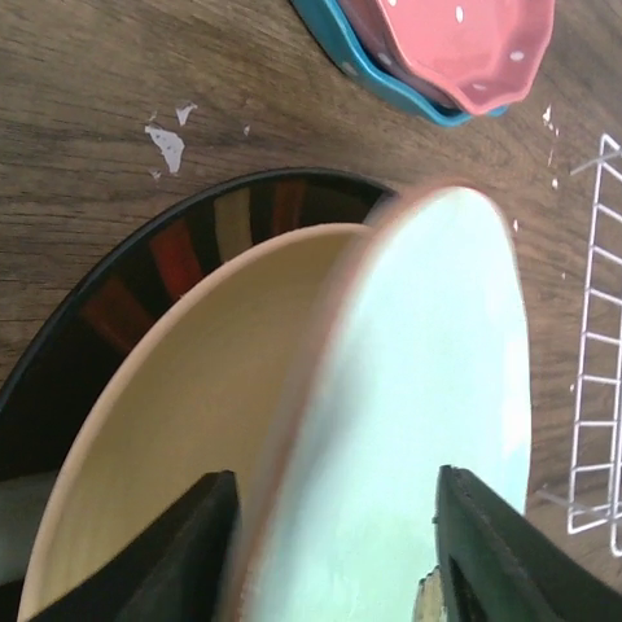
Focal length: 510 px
Prompt: Specify the displacement of the fingertips to the teal plate at (357, 62), resolved along the gripper's left-right, up-down and forward-back axes. Report lengths in cm. Round it.
Response: 1 right, then 8 up, then 15 forward

